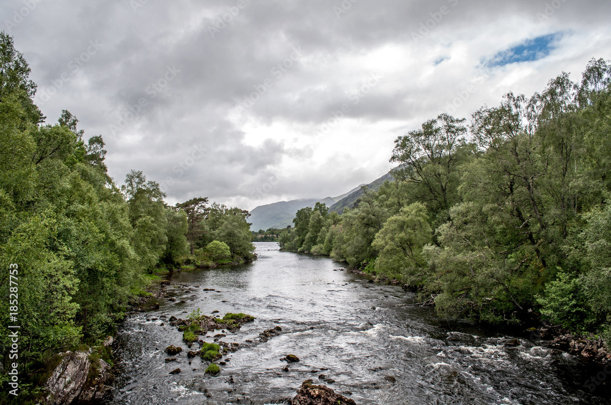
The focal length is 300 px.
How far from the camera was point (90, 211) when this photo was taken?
22875 millimetres

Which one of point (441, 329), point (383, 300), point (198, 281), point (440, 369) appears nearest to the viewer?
point (440, 369)

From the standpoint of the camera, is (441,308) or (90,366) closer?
(90,366)

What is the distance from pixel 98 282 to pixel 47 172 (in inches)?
327

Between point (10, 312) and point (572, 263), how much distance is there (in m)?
32.5

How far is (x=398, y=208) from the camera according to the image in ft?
198

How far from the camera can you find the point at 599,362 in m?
17.9

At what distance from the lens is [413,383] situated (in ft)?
55.2

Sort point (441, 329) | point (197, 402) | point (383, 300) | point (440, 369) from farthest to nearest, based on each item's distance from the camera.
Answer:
point (383, 300) > point (441, 329) > point (440, 369) > point (197, 402)

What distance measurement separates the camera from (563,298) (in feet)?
66.7

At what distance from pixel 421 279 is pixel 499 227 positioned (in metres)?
14.5

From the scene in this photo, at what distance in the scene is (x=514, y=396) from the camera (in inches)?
597

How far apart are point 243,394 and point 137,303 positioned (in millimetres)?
25349

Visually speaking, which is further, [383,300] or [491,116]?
[383,300]

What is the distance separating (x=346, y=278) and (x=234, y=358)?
3874 cm

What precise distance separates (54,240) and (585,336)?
34.4 meters

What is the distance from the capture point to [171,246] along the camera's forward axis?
245 feet

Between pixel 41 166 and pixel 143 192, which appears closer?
pixel 41 166

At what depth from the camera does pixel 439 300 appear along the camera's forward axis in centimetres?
2639

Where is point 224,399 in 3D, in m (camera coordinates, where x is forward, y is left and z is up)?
(15.31, 4.11, -10.02)

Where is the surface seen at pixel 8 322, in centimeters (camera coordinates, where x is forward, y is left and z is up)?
(1274, 1254, -507)

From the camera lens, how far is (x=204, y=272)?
69375 mm

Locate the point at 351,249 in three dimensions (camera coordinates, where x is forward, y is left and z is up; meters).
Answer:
(67.75, -10.21, -10.62)
